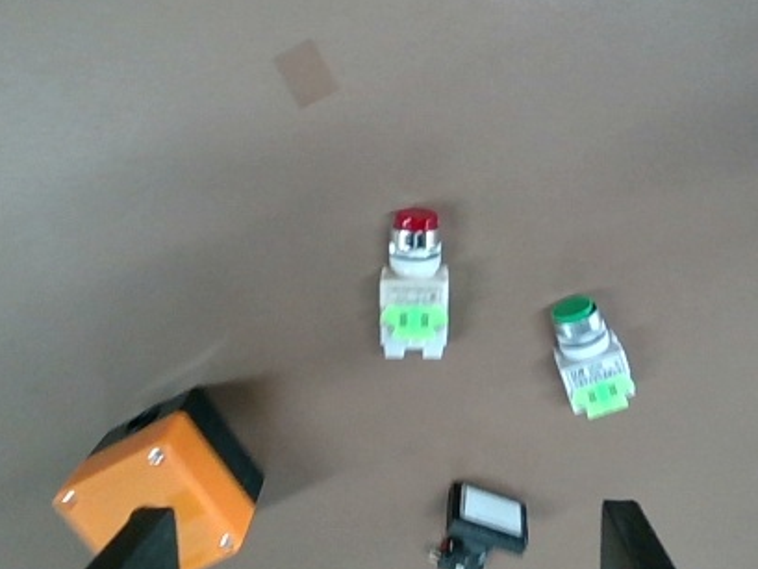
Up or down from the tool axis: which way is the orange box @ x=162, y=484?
Down
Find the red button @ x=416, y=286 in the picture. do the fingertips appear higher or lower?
Lower
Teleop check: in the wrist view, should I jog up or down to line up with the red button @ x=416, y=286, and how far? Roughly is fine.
Up by 2 centimeters
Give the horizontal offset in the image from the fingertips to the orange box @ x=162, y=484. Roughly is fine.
Left by 14 centimeters
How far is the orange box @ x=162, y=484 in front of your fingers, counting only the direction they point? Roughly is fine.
20 centimeters
